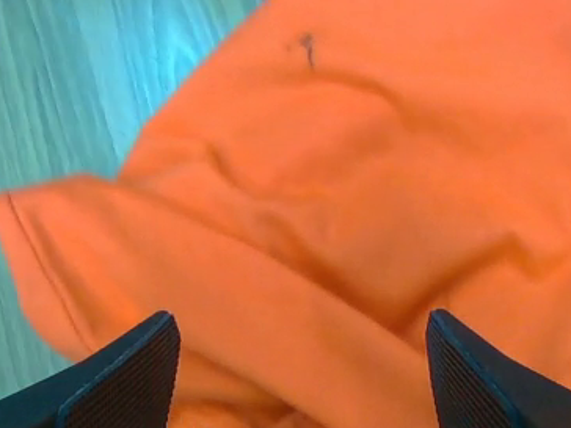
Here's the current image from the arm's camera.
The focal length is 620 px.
**How far does the arm still need to advance before the fingertips are even with the fabric at column 523, row 108?
A) 12.4 inches
B) 5.1 inches
C) 7.9 inches**
B

**side-to-side offset of the fabric at column 523, row 108 from fingertips
A) 3.6 inches to the right
B) 3.6 inches to the left**
A

